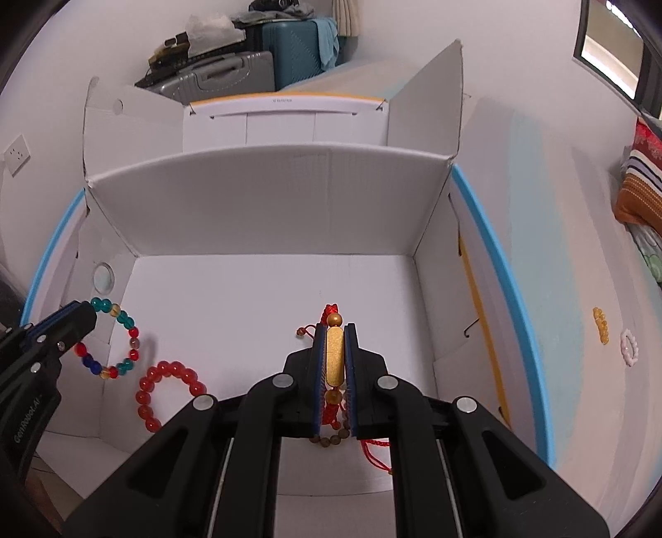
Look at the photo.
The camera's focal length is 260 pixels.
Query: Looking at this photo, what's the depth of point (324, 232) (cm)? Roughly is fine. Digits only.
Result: 23
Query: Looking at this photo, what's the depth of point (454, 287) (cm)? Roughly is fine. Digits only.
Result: 17
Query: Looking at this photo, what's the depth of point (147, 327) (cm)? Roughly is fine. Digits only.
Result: 19
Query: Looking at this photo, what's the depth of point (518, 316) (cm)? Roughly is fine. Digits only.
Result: 10
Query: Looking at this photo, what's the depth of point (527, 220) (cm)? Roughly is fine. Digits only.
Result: 33
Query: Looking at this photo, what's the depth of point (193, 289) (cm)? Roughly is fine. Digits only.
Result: 22
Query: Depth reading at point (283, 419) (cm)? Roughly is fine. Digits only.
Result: 6
